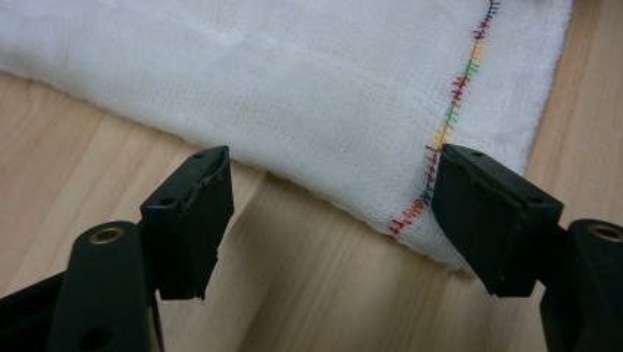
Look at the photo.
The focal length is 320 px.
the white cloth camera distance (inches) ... 4.9
